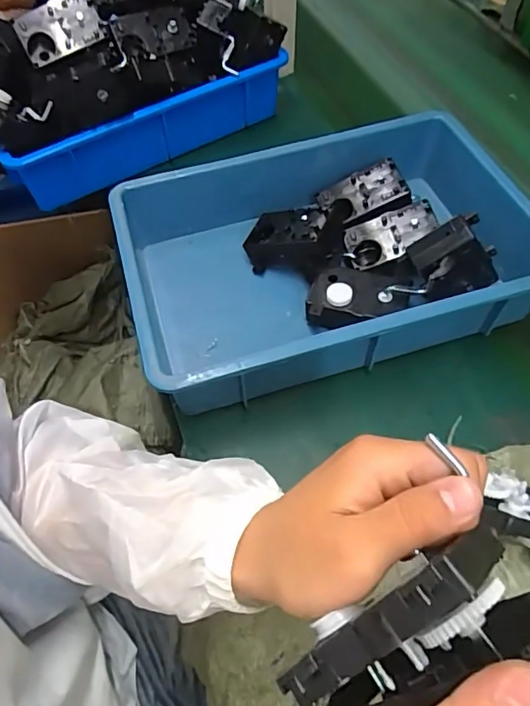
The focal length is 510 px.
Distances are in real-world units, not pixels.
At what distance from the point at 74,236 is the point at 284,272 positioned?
0.791 metres

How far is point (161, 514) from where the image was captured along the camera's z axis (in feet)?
0.935

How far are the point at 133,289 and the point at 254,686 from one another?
1.180 feet

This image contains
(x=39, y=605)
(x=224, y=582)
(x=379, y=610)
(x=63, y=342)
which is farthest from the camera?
(x=63, y=342)

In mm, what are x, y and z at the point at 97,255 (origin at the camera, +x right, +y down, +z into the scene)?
(-414, -241, 1231)

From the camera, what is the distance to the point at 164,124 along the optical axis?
0.677 metres

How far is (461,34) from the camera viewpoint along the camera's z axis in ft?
3.066

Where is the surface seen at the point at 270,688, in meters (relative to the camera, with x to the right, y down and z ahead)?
(0.004, 0.244, 0.381)

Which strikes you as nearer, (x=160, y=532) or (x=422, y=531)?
(x=422, y=531)

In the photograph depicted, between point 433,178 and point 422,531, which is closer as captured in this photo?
point 422,531

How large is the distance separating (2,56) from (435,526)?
0.730 metres

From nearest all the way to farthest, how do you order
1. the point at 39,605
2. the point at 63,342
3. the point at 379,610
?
the point at 379,610 < the point at 39,605 < the point at 63,342

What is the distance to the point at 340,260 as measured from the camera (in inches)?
22.48

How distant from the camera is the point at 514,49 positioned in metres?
0.896

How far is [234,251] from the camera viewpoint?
2.091 feet

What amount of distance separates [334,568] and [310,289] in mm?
392

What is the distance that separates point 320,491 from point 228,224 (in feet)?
1.548

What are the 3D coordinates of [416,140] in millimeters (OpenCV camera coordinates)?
(185, -262, 623)

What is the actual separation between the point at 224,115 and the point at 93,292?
618mm

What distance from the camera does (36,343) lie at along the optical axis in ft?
4.058

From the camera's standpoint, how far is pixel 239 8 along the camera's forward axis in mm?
667

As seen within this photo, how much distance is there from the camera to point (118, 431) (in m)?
0.406

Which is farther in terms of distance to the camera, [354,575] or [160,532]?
[160,532]
